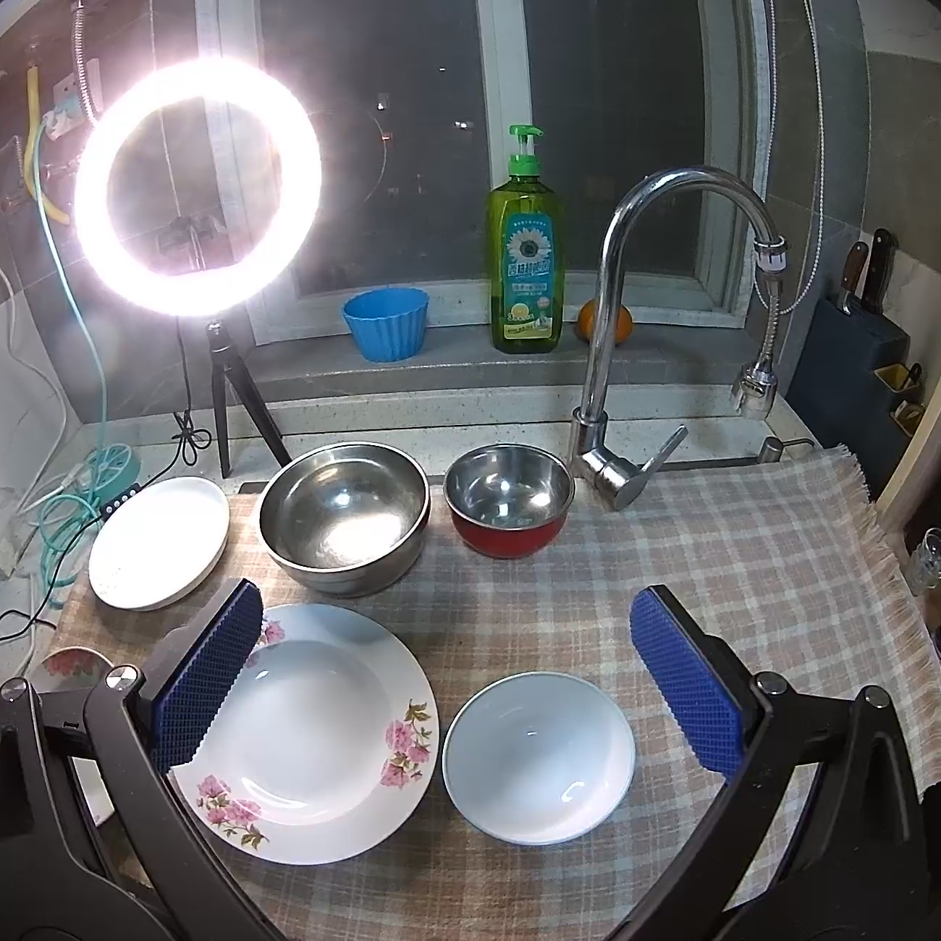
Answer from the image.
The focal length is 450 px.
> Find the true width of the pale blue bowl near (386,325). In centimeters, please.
roughly 9.6 cm
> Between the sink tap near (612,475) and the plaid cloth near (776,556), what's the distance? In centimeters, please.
It comes to 19.7 cm.
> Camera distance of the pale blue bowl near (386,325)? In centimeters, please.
It's 51.4 cm away.
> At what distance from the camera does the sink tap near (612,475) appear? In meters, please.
The sink tap near (612,475) sits about 0.397 m away.
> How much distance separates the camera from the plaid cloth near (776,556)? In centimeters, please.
Estimated at 34.2 cm.
